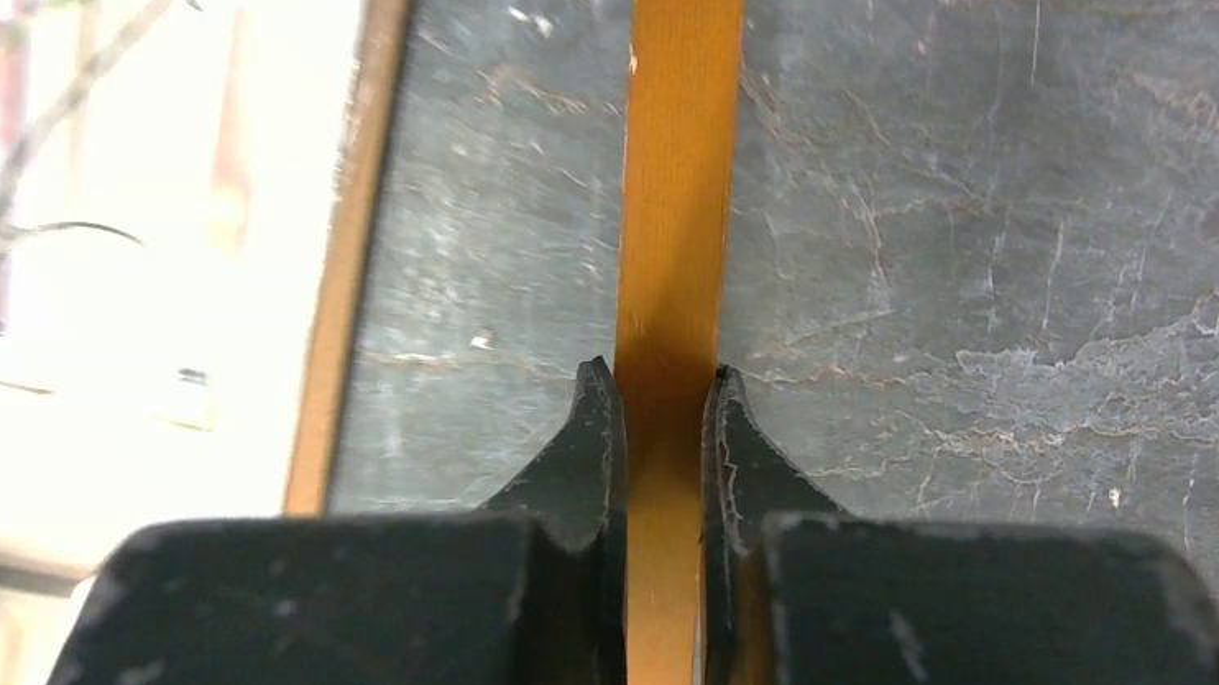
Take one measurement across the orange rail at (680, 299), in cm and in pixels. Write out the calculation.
True span ~ 1.9 cm
Endpoints: (618, 295), (720, 302)
Span in the image = sqrt((720 - 618)**2 + (302 - 295)**2) = 102 px
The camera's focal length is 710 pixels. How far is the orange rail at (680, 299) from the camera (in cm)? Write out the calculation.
Distance = focal length * true span / span in the image = 710 * 1.9 / 102 = 13.2 cm
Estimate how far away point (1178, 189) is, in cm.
17.0
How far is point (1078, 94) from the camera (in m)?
0.164
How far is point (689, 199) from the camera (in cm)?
12.9
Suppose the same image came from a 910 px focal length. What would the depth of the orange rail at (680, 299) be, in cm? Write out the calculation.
Distance = focal length * true span / span in the image = 910 * 1.9 / 102 = 17.0 cm
